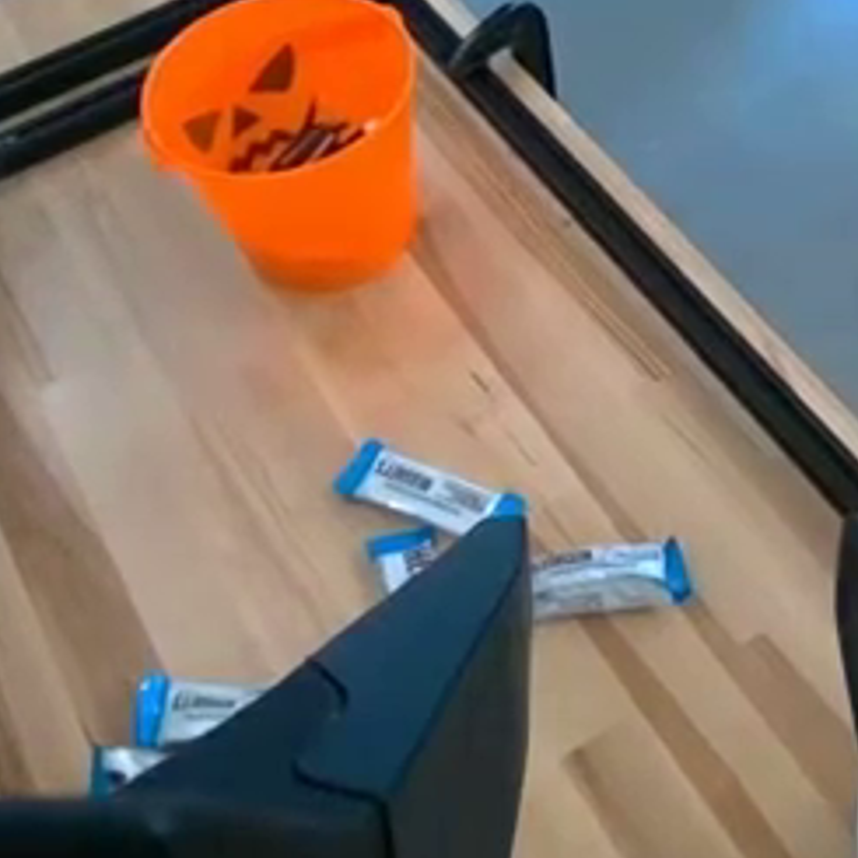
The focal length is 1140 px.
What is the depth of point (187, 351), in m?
0.651
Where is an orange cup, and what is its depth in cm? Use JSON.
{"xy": [278, 85], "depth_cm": 68.4}
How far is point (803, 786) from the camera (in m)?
0.506
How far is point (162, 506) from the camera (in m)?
0.597
